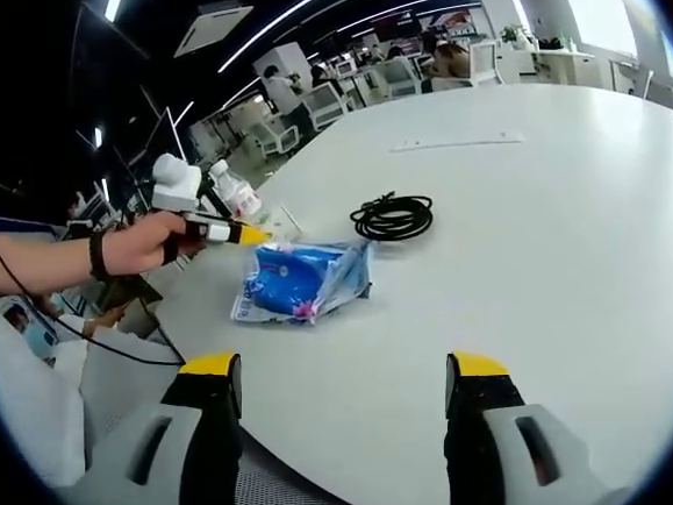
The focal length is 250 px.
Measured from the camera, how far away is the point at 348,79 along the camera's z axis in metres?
3.001

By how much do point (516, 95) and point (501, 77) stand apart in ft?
6.752

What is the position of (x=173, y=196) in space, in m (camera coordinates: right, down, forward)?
(-0.212, -0.072, 0.264)

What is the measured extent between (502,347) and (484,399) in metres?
0.134

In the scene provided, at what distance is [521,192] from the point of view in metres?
0.260

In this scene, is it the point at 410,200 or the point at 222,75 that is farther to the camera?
the point at 222,75

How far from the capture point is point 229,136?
4478mm

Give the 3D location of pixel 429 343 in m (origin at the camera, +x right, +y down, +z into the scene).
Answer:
(0.082, 0.081, 0.197)

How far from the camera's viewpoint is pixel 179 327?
39.3 cm

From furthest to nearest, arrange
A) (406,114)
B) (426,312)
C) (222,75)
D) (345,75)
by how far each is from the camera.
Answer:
(222,75) > (345,75) > (406,114) > (426,312)

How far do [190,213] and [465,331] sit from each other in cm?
34.9

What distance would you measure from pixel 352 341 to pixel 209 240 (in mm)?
231

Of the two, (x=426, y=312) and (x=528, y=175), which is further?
(x=528, y=175)

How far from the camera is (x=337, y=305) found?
256 mm

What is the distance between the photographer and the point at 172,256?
308mm

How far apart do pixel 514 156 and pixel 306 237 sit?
0.393 m

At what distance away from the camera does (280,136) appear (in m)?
2.897

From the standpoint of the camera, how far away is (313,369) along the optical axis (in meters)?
0.229

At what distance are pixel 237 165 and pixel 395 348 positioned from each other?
5.002 metres

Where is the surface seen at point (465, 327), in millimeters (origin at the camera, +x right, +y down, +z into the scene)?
(114, 67, 190)

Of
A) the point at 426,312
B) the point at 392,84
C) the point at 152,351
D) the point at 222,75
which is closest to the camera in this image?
the point at 426,312

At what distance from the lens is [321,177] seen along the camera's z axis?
0.581 meters

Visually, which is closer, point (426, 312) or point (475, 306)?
point (475, 306)
